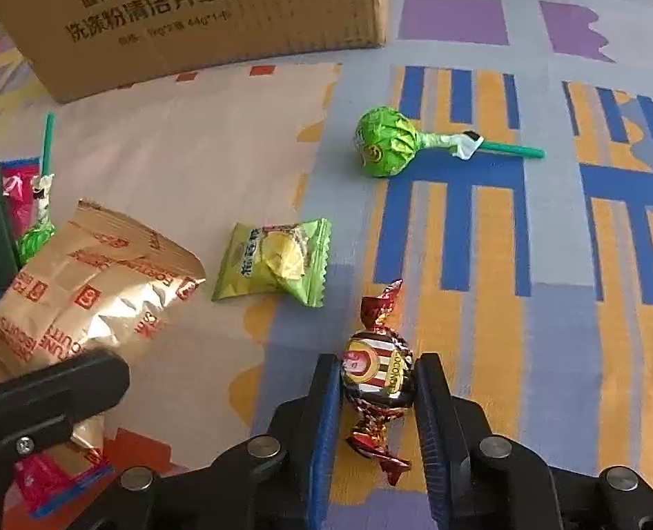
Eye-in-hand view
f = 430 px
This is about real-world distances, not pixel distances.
- distance from pixel (446,67) to pixel (31,101): 31.3 centimetres
- sensor-to-pixel (446,67) distance: 18.7 centimetres
- pixel (224,368) camera depth: 14.1 centimetres
- pixel (101,503) distance from lens: 6.2 centimetres
- measured depth of pixel (31,101): 26.6 centimetres
- pixel (344,61) depth: 20.0 centimetres
- pixel (442,448) depth estimate: 7.7 centimetres
- pixel (74,94) camera distance: 23.5 centimetres
